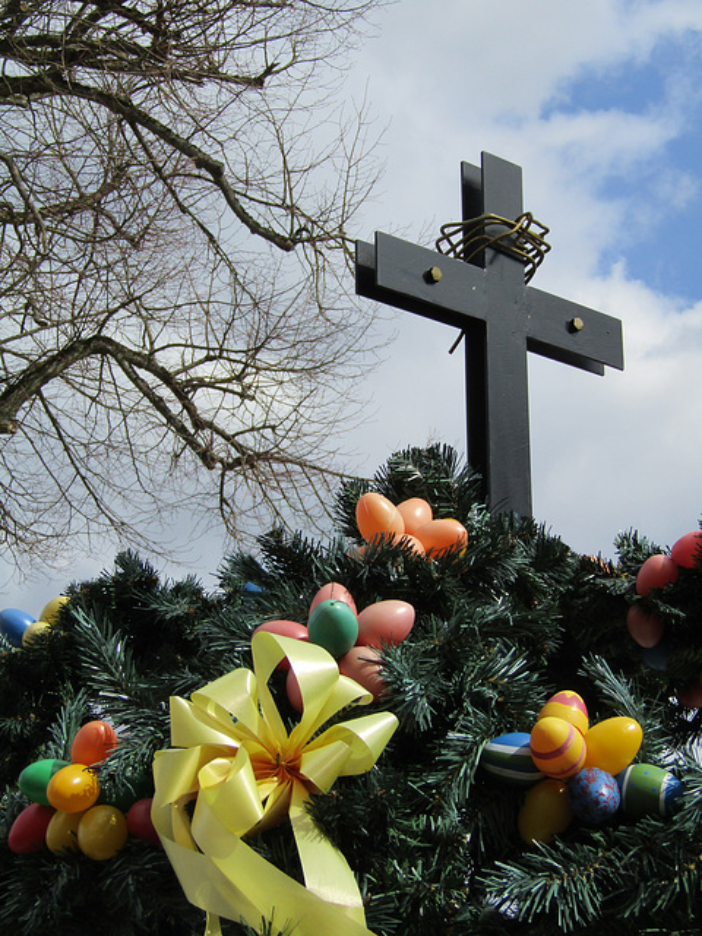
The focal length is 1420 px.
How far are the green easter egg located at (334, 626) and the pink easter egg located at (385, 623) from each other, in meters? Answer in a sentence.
A straight line from the green easter egg located at (334, 626) to the pink easter egg located at (385, 623) would be 0.055 meters long.
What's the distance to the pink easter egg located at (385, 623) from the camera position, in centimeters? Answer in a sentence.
From the viewpoint of this photo, the pink easter egg located at (385, 623) is 122.9 centimeters away.
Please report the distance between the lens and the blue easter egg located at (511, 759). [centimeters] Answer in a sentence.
The distance from the camera to the blue easter egg located at (511, 759) is 115.7 centimeters.
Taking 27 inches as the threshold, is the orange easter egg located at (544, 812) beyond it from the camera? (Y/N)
Y
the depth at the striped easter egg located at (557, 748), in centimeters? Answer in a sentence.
Measured from the camera, the striped easter egg located at (557, 748) is 112.9 centimeters away.
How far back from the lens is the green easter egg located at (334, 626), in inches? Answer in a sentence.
The green easter egg located at (334, 626) sits 47.1 inches from the camera.
